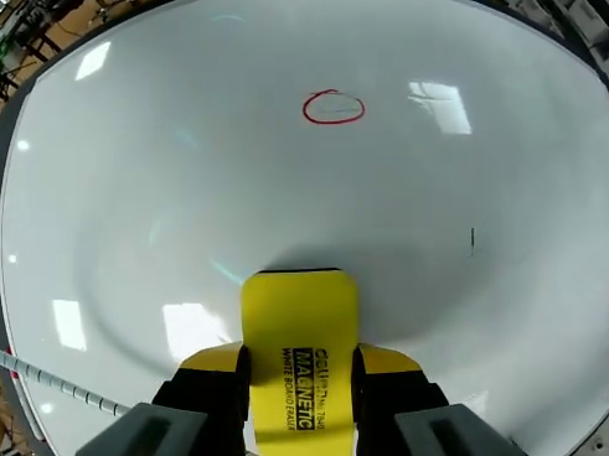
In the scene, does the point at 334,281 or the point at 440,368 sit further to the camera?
the point at 440,368

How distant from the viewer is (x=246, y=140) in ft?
0.453

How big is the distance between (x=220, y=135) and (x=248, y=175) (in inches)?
1.24

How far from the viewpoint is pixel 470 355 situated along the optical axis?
123 millimetres

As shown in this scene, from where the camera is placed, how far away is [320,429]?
86mm

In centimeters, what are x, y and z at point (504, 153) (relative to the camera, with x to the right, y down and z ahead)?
(13.6, -5.2, 13.5)

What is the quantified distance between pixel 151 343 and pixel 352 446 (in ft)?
0.410

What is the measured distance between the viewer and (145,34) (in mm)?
153

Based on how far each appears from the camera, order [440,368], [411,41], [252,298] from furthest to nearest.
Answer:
[411,41] > [440,368] > [252,298]

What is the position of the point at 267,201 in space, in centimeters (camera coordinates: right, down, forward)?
(-1.9, -1.4, 13.4)

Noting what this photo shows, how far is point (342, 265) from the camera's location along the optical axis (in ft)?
0.427

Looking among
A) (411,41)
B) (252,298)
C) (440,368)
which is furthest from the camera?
(411,41)

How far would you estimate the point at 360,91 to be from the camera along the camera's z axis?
0.140 metres

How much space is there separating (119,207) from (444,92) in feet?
0.737

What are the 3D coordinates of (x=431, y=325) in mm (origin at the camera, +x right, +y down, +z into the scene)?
(70, 53, 126)

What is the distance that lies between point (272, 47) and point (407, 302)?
0.179 metres

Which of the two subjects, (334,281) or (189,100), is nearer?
(334,281)

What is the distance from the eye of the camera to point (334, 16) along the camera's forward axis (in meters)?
0.147

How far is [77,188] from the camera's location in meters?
0.139

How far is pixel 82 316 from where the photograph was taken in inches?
5.08

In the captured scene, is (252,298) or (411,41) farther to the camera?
(411,41)

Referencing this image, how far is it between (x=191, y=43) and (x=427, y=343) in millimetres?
257

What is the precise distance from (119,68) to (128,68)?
1.3 centimetres
